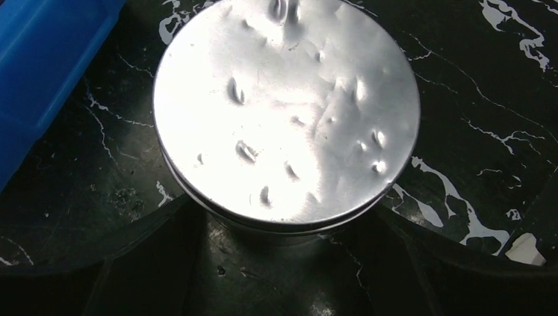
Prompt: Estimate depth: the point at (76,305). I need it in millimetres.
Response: About 60 mm.

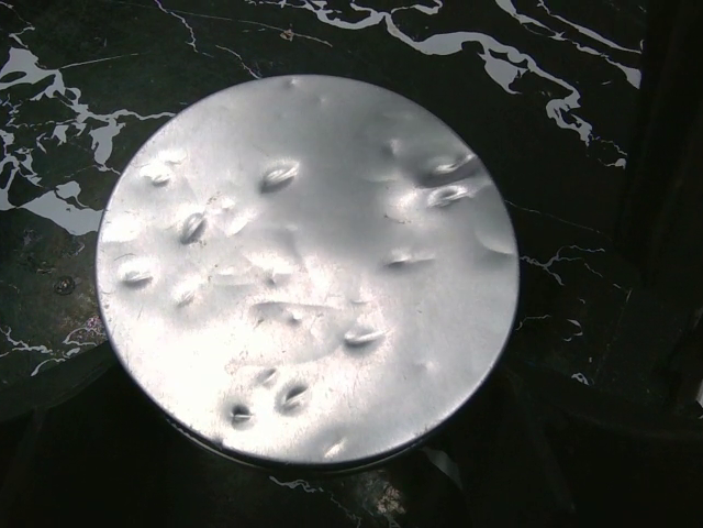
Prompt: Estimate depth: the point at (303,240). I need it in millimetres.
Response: About 91 mm.

